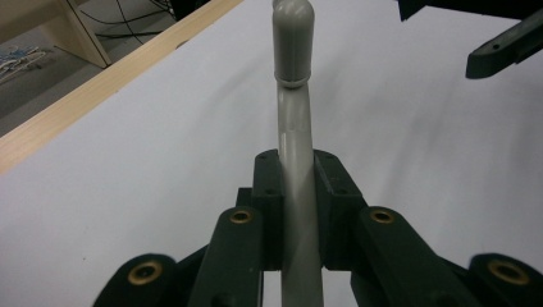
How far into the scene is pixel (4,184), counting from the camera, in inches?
Approx. 11.6 inches
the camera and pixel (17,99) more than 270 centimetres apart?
No
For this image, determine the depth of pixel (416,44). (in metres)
Approx. 0.393 metres
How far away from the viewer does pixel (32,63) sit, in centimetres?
Approx. 161.7 centimetres
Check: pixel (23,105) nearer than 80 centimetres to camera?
No
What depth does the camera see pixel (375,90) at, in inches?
Approx. 13.6 inches
